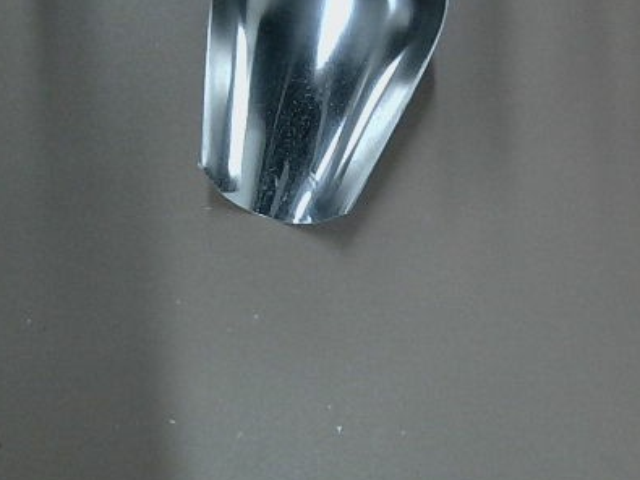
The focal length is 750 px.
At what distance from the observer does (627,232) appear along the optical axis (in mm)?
355

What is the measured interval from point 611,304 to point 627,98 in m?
0.10

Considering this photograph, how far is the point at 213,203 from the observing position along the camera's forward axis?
1.136 feet

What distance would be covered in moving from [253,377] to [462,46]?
183 millimetres

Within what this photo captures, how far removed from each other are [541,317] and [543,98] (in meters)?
0.10

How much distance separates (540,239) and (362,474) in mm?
139

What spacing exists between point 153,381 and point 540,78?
0.23 metres

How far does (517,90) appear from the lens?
1.154ft

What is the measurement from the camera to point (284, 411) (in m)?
0.35

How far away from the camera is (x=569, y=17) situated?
35.2 centimetres

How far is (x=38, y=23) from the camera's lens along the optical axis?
1.119ft

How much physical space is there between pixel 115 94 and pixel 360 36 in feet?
0.37

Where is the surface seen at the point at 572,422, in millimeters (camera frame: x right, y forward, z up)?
(121, 356, -88)

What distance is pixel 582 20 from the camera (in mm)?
353

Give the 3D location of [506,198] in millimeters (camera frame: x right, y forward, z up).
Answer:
(88, 352, 20)

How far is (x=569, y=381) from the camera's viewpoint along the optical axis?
35.5 cm

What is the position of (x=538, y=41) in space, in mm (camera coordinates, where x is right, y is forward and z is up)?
(104, 352, 94)

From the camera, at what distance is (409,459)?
13.87 inches
